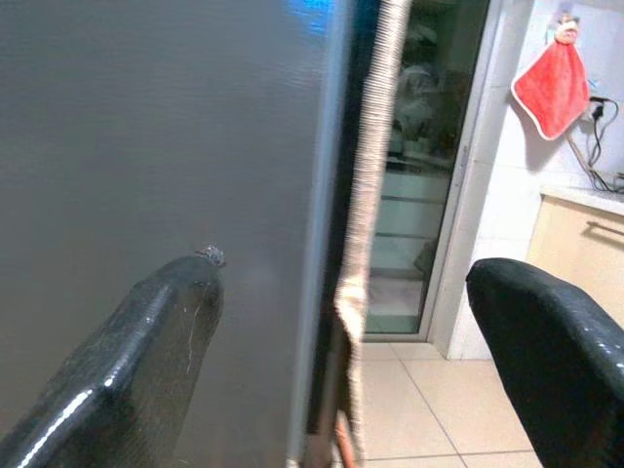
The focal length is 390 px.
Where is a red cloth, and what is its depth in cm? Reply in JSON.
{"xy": [551, 90], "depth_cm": 115.7}
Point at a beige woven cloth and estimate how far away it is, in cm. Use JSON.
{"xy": [380, 87], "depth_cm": 20.3}
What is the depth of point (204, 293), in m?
0.082
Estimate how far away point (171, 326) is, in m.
0.069
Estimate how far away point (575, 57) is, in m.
1.150
